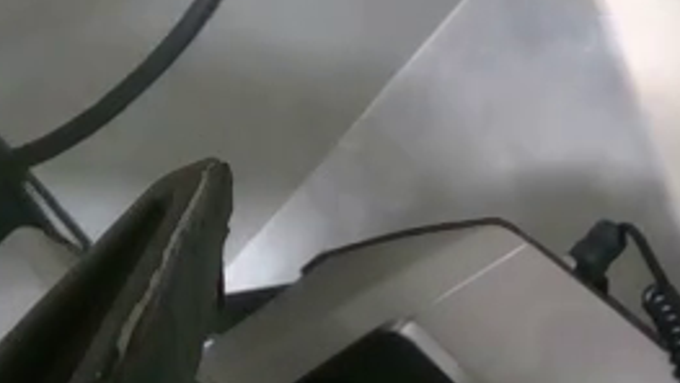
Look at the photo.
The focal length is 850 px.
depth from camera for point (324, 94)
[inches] 35.3 in
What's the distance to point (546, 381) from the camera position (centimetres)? 56.7 cm
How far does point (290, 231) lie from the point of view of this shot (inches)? 38.3 in
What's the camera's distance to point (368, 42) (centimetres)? 88.1 cm
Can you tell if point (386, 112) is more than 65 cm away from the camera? yep
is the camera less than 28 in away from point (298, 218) nope
